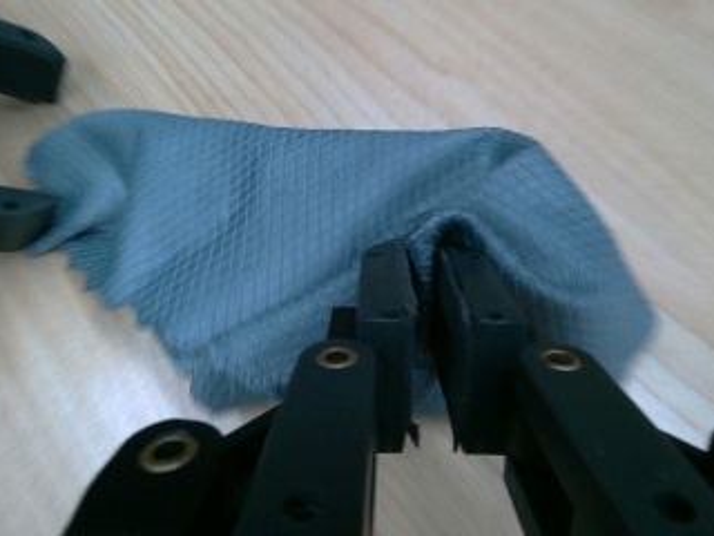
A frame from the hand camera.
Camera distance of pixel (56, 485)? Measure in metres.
About 0.128 metres from the camera.
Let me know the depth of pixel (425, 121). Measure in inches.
Its depth is about 6.5 inches.
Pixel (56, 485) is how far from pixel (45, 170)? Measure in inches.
Roughly 3.4 inches in a straight line.
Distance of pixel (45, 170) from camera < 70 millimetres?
Nope
